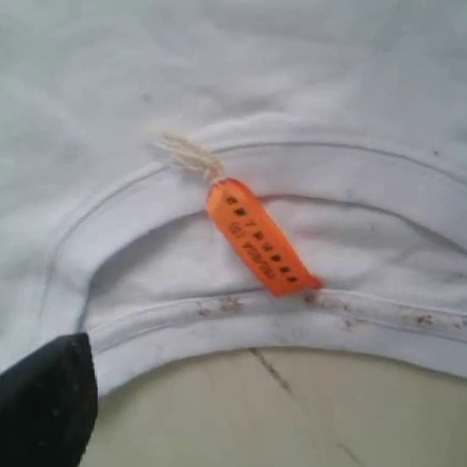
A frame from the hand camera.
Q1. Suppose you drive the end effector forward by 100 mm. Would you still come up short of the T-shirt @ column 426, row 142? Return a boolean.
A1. False

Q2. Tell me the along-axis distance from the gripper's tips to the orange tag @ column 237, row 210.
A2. 4.8 cm in the pointing direction.

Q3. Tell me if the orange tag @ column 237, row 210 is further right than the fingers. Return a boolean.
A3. False

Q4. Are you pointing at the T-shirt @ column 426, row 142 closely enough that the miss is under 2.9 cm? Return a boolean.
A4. False

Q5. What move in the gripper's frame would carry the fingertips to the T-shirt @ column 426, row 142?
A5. In gripper coordinates, the offset from the fingertips to the T-shirt @ column 426, row 142 is 4.1 cm to the right, 4.2 cm up and 5.0 cm forward.

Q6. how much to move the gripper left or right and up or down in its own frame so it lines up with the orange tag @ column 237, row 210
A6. Shift 1.5 cm to the left and 2.2 cm up.

